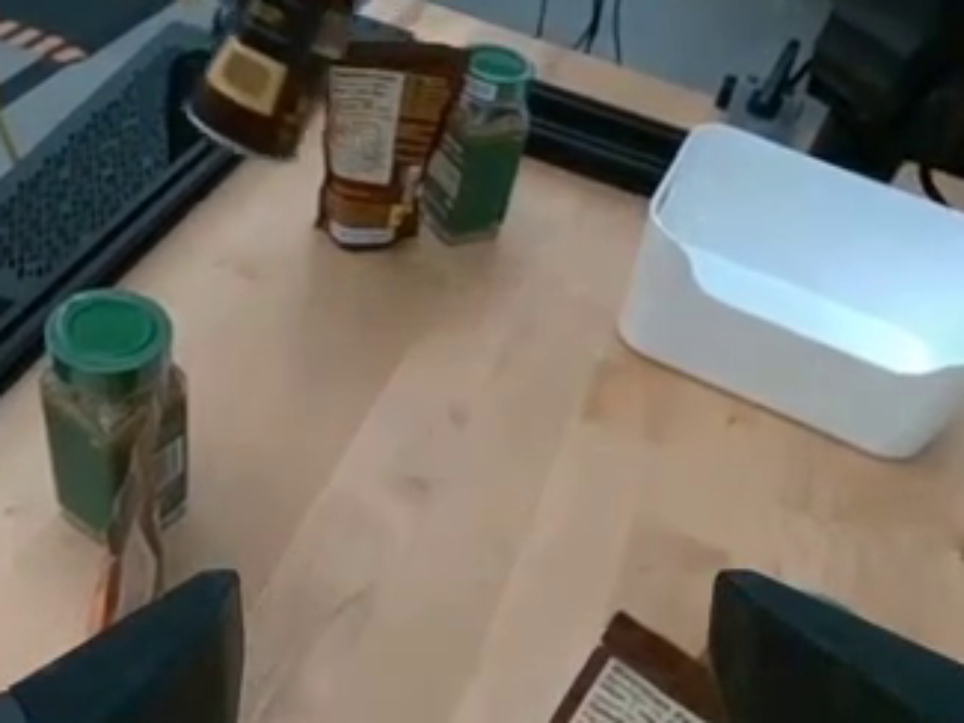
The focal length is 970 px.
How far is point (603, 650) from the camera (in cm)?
28.5
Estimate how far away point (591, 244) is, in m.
0.61
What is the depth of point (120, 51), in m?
2.34
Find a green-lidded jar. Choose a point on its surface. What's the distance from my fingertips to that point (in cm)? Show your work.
Where the fingertips would meet: pixel (473, 629), depth ≈ 11.0 cm
Green-lidded jar: pixel (111, 380), depth ≈ 33.5 cm
Forward = object depth − fingertip depth = 33.5 − 11.0 = 22.5 cm
Right of the fingertips ≈ -10.6 cm
Down from the fingertips ≈ -4.7 cm
Distance = √(forward² + right² + down²) = √(22.5² + (-10.6)² + (-4.7)²) = 25.3 cm
